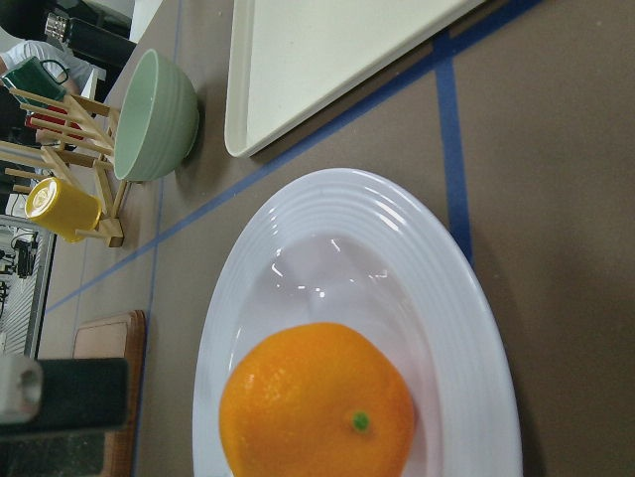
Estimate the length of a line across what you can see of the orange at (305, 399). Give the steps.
Real size: about 7.1 cm
Edges: (221, 399), (411, 399)
Size in the image = 411 - 221 = 190 px
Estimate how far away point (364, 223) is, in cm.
19.5
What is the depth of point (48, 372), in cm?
13.7
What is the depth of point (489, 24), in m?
0.198
